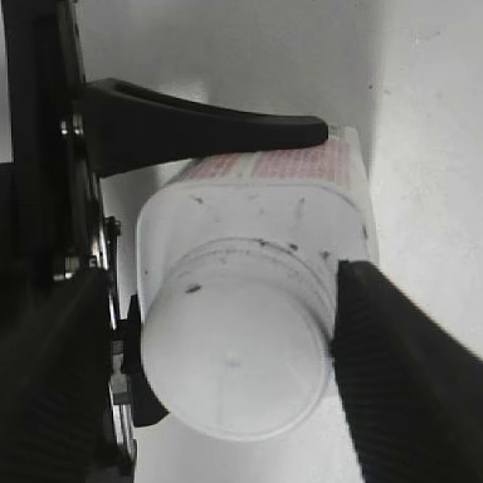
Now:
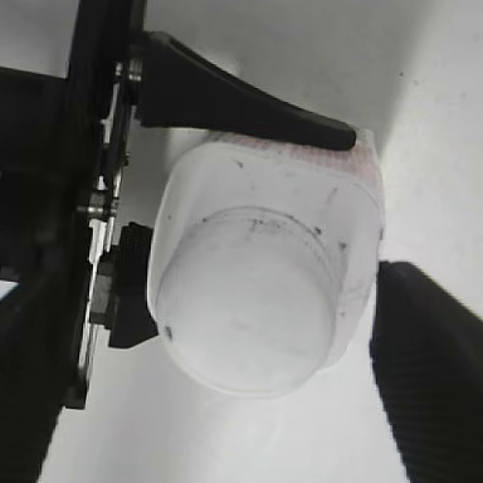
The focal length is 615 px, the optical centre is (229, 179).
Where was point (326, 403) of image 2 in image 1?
hidden
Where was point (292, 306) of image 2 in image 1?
[279, 333]
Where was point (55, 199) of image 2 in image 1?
[29, 282]
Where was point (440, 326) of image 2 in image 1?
on the gripper
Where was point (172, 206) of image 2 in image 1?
[146, 259]
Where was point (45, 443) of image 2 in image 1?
on the gripper
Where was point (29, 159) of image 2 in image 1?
out of view
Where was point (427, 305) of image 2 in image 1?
on the gripper
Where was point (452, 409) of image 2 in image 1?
on the gripper
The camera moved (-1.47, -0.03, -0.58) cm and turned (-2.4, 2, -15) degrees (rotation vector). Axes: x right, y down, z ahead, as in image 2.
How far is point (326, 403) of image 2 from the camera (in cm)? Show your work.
Match in image 1: hidden, so can't triangulate
Estimated depth ≈ 28.1 cm
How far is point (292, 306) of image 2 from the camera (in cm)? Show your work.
Match in image 1: (279, 333)
Lens distortion: small
Without the rotation = (279, 333) rotated by (2.4, -2, 15) degrees = (220, 311)
Shift in x = 220 - 292 = -72 px
Pixels from centre = 220 - 229 = -9 px
Depth = (focal length * move right - pixels from centre * move ahead) / shift = (615 * (-1.47) - (-9) * (-0.58)) / (-72) = (-904.05 - 5.22) / (-72) = -909.27 / (-72) = 12.6 cm
